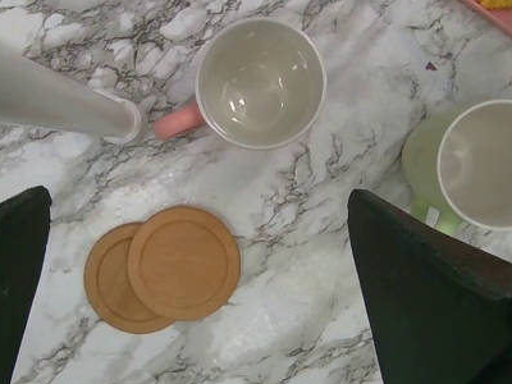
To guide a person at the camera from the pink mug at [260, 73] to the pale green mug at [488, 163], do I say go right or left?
right
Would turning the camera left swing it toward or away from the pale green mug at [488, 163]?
away from
